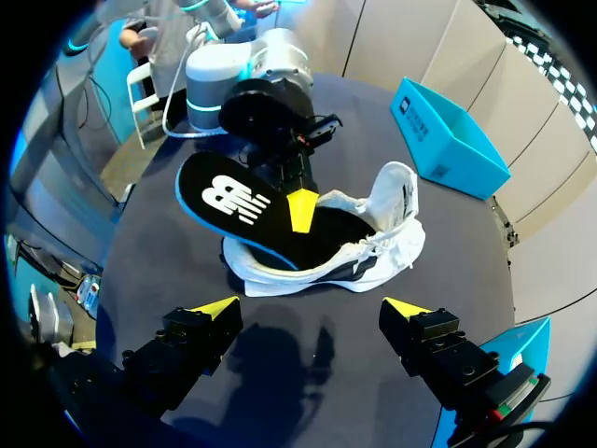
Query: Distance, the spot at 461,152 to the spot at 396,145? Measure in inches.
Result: roughly 7.3 in
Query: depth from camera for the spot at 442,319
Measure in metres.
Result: roughly 0.063 m
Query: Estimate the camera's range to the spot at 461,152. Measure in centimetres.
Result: roughly 31.8 cm
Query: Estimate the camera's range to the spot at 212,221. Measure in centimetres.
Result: roughly 11.9 cm
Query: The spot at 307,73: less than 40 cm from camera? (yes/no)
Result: yes
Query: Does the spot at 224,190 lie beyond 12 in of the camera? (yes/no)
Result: no
